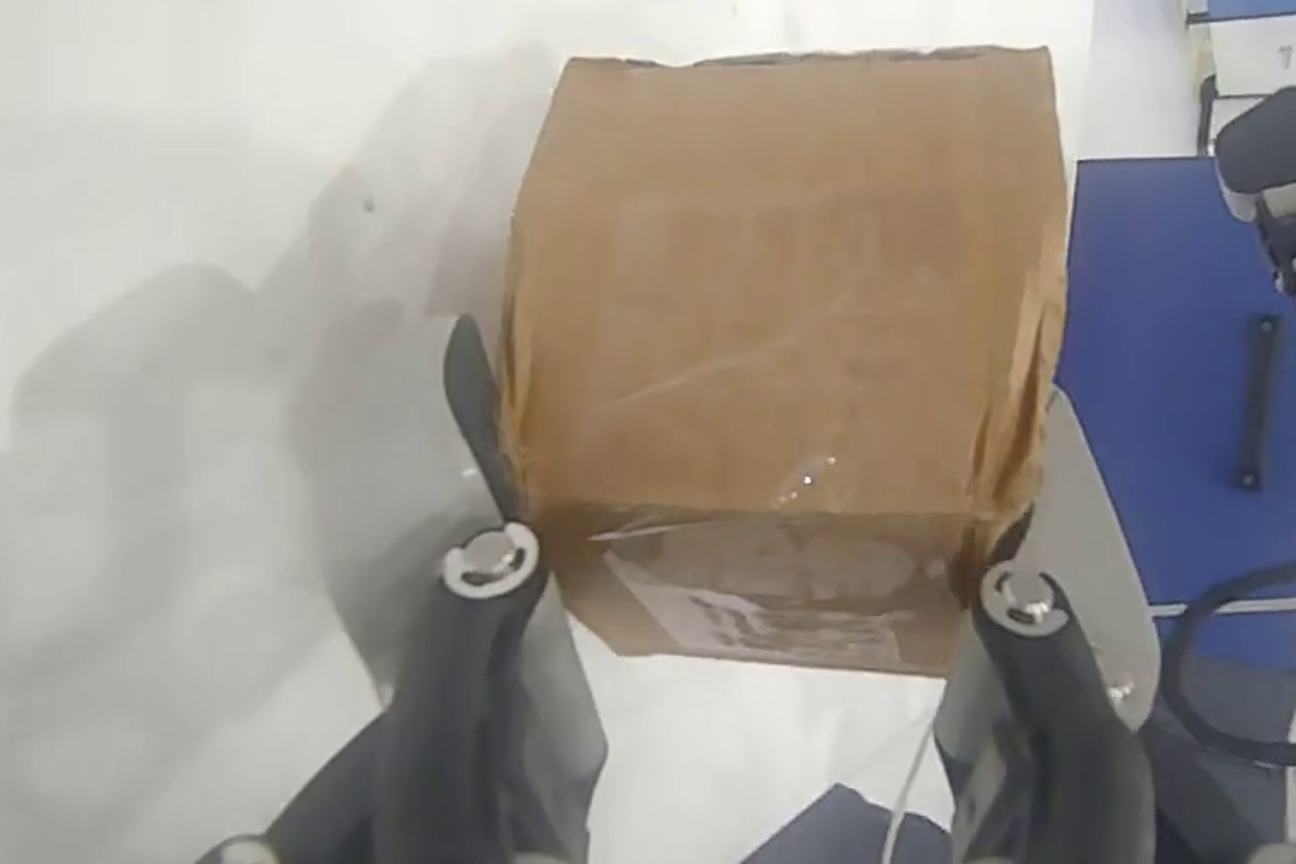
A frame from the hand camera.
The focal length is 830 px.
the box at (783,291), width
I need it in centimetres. About 7.3 centimetres across.
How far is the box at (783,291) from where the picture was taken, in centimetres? Its depth is about 11.0 centimetres.
